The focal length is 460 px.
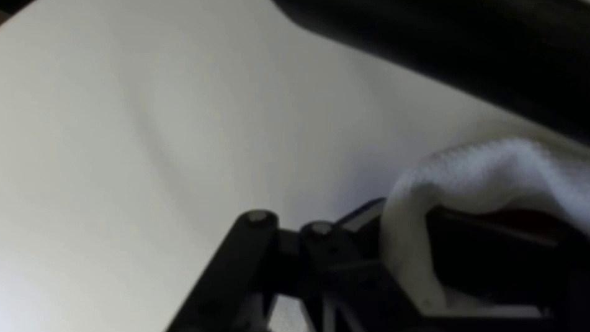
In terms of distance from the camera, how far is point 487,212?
0.478 ft

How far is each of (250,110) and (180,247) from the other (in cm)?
6.3

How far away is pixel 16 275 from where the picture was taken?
0.677 ft

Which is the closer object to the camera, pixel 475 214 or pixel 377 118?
pixel 475 214

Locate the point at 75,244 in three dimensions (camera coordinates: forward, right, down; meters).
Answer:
(0.201, -0.093, 0.034)

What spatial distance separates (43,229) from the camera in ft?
0.671

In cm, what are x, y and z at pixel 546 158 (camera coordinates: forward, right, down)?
(13.5, 7.7, -0.2)

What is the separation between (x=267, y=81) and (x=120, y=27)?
7.0 cm

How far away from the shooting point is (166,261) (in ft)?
0.629

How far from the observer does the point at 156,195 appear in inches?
7.64

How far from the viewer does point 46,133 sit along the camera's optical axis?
20.6cm

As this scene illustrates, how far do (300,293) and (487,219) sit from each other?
0.245ft

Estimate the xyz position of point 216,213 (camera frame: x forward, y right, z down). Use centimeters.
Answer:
(18.8, -3.2, 1.9)

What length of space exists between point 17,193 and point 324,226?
0.154m

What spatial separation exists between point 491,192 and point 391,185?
4.1 centimetres

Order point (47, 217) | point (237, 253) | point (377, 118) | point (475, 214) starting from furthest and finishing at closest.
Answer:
point (47, 217) → point (377, 118) → point (475, 214) → point (237, 253)

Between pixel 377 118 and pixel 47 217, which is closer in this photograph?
pixel 377 118

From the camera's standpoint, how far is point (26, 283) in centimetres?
20.5

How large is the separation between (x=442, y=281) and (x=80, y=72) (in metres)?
0.171

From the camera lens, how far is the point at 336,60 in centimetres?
18.0

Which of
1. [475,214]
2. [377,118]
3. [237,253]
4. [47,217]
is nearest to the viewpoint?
[237,253]

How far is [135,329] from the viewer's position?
0.635ft
